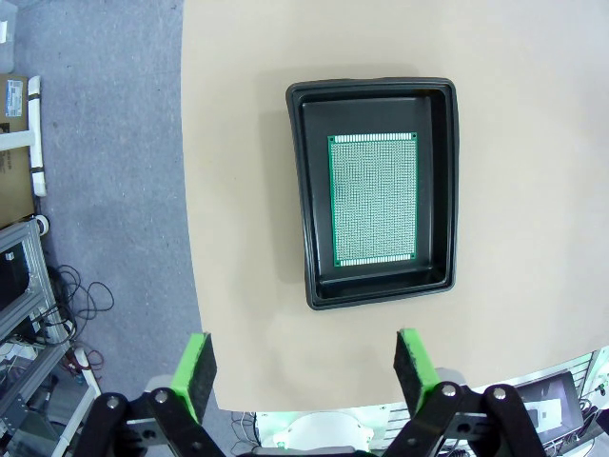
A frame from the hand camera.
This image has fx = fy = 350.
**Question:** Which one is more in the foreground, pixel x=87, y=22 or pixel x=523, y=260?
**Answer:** Pixel x=523, y=260

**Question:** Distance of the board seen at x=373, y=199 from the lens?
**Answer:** Approx. 11.8 inches

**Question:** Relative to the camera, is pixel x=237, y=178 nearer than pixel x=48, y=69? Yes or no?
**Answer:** Yes

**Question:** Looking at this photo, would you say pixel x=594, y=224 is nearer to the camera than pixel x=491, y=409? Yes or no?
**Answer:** No

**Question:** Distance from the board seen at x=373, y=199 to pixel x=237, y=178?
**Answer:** Approx. 4.8 inches

